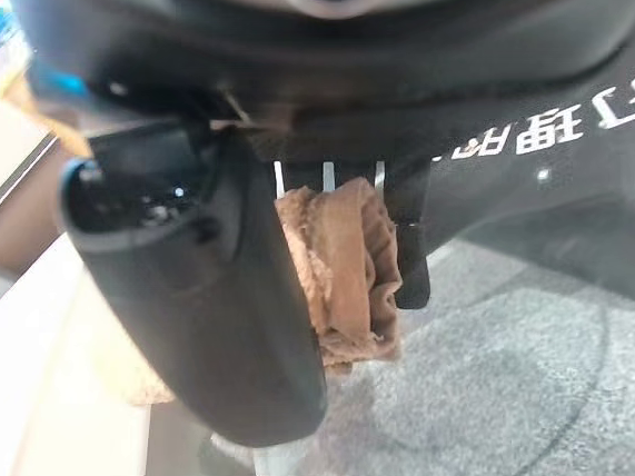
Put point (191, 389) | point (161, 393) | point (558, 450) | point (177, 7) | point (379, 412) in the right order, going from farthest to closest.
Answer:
point (379, 412), point (558, 450), point (161, 393), point (191, 389), point (177, 7)

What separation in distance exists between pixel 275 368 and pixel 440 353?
1.424ft

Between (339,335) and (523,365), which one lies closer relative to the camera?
(339,335)

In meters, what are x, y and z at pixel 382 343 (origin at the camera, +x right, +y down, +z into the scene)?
(0.018, 0.029, 0.090)

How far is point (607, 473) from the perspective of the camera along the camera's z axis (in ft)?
0.915

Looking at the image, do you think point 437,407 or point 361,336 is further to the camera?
point 437,407

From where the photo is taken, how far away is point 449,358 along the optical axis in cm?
42.8

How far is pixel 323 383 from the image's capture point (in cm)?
7.9

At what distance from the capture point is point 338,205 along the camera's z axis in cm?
8.7

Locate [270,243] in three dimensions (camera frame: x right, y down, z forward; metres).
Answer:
(-0.008, 0.001, 0.058)

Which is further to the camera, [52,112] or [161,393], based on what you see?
[161,393]

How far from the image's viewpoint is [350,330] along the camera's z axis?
0.276 feet

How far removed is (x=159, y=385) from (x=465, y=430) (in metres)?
0.375

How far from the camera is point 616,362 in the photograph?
0.322 meters

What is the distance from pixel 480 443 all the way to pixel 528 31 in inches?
16.72

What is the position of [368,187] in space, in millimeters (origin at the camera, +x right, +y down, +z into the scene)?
(14, -13, 90)

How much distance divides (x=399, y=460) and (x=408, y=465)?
0.52 inches

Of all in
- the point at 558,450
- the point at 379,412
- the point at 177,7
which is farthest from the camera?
the point at 379,412

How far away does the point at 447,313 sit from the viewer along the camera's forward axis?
46.5cm

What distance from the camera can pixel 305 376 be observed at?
71mm

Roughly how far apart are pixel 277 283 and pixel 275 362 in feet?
0.055

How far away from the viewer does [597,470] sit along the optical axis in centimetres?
28.4

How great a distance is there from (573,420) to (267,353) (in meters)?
0.401
